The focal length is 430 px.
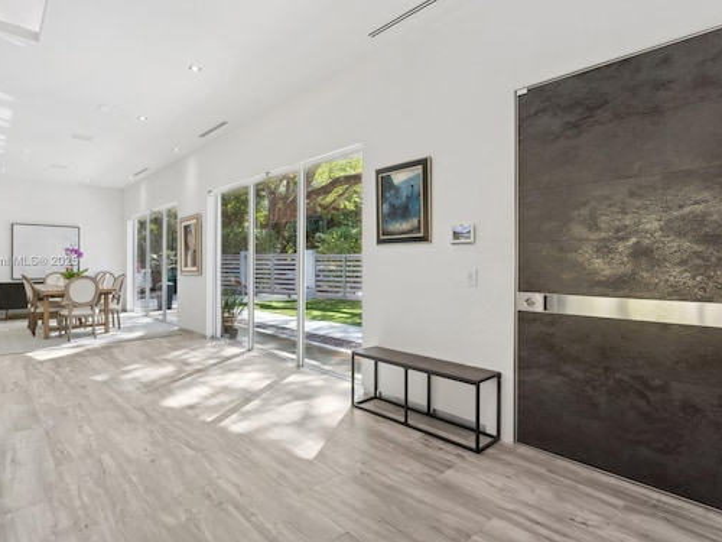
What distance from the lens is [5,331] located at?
292 inches

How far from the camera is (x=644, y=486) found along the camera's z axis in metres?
2.36

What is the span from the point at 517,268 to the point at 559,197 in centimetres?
51

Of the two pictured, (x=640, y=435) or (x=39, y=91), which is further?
(x=39, y=91)

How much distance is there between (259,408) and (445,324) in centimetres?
168

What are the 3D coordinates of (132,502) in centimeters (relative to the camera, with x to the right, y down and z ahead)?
(-116, 117, 220)

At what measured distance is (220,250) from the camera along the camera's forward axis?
6754 millimetres

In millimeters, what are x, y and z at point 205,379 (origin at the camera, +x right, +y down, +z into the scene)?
(-1596, 1110, 4457)

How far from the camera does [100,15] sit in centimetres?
318

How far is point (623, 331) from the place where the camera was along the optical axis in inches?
95.6

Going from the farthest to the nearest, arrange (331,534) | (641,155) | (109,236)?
(109,236) → (641,155) → (331,534)

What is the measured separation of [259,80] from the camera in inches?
171

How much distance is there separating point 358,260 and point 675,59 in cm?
276

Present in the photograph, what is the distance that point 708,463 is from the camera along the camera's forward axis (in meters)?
2.15

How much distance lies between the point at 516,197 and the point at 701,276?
3.56ft

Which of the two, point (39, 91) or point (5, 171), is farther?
point (5, 171)

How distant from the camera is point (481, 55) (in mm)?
3023

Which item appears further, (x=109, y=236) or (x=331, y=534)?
(x=109, y=236)

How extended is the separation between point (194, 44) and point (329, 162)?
5.29 ft

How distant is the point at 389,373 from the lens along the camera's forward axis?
374cm

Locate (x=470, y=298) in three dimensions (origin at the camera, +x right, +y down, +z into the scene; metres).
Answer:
(0.78, 0.20, 3.13)

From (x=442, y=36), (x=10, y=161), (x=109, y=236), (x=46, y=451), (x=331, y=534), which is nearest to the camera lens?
(x=331, y=534)

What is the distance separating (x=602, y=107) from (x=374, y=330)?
241cm
